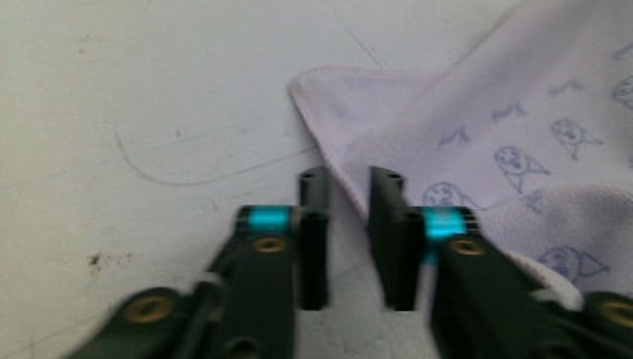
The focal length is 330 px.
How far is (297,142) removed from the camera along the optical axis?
151 millimetres

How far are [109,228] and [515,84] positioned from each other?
0.754 feet

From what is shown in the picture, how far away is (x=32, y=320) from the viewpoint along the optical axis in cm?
9.4

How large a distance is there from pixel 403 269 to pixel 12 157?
0.476ft

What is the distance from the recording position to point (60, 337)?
0.09 meters

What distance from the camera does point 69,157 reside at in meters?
0.12

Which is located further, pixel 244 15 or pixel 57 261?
pixel 244 15

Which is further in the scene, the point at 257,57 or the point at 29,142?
the point at 257,57

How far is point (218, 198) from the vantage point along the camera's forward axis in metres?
0.13

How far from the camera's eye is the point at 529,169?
0.545 feet

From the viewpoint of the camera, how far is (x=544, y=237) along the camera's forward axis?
13.0 cm

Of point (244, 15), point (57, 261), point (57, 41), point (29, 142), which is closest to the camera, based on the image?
point (57, 261)

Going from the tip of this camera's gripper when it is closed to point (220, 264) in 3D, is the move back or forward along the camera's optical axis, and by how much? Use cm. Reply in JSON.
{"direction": "back", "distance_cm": 4.6}

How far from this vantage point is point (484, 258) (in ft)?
0.22

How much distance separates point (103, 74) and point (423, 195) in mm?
158

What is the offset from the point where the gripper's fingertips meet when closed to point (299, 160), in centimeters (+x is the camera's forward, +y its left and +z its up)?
(3.1, 1.7, 1.6)

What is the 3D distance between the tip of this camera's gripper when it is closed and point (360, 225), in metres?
0.02

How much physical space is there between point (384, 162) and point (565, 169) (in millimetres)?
105

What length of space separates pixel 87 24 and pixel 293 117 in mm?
121

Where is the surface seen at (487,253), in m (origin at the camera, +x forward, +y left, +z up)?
(0.068, -0.036, -0.016)

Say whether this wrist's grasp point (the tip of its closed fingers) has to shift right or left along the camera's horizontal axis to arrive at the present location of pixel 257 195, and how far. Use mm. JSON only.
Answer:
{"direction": "left", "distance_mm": 34}

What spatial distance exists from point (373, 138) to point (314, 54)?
0.232 feet

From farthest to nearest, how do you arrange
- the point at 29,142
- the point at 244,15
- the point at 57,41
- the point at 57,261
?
the point at 244,15 > the point at 57,41 > the point at 29,142 > the point at 57,261

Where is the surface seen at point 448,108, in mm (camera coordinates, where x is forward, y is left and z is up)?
(175, -72, 38)

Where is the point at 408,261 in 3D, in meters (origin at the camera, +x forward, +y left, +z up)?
(0.079, -0.022, -0.020)

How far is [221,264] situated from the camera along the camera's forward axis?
6.8 centimetres

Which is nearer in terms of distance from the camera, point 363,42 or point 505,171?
point 505,171
